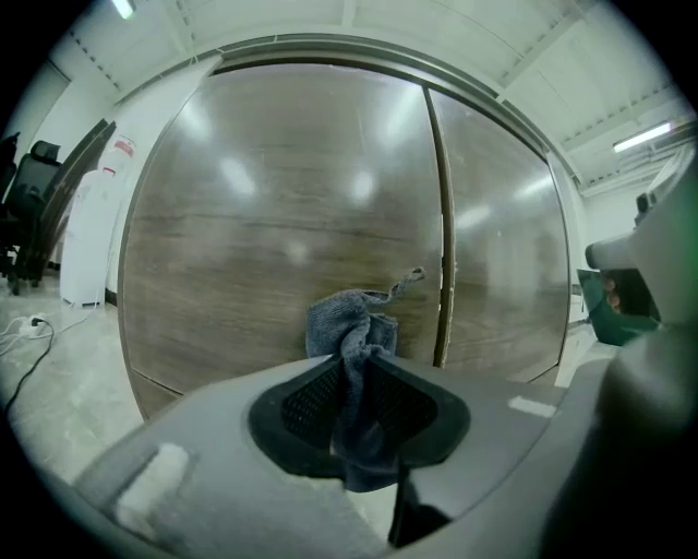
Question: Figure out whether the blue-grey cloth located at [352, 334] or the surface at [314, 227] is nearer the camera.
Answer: the blue-grey cloth located at [352, 334]

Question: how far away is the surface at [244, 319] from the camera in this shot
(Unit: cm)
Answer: around 12.2 centimeters

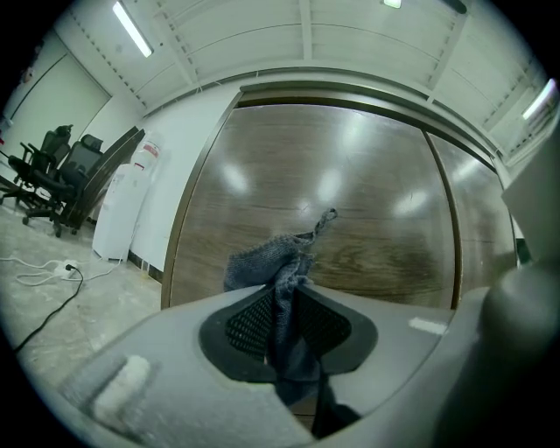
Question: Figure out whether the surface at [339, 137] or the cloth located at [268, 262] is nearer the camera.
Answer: the cloth located at [268, 262]

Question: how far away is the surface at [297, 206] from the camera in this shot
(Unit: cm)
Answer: around 13.4 centimeters

